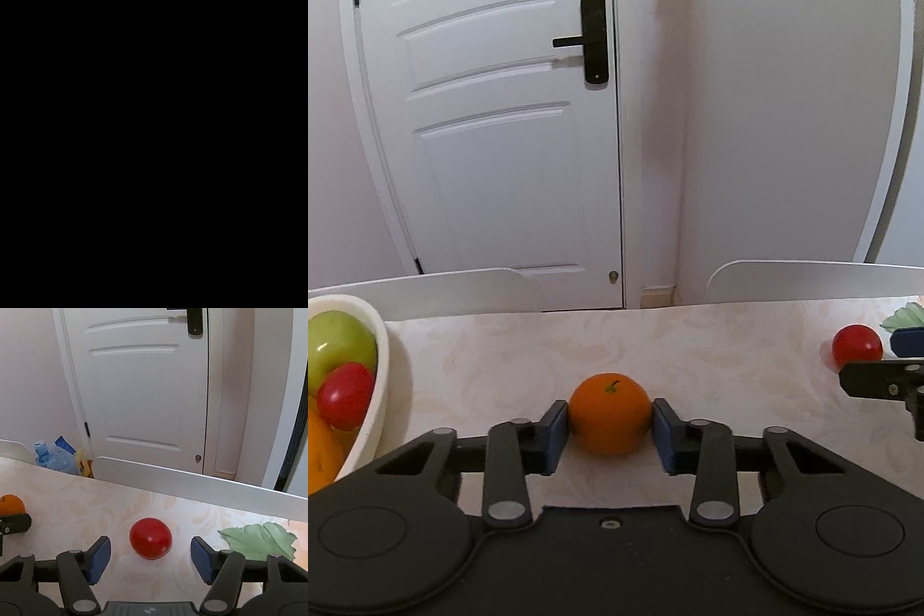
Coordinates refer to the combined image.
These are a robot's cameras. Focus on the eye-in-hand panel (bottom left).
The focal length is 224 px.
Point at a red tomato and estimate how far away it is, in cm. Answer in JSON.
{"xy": [150, 538], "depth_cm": 16.1}
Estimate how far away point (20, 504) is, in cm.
20.1
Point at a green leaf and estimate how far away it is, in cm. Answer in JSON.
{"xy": [260, 540], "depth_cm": 16.9}
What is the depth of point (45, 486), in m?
0.245
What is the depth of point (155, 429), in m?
1.213
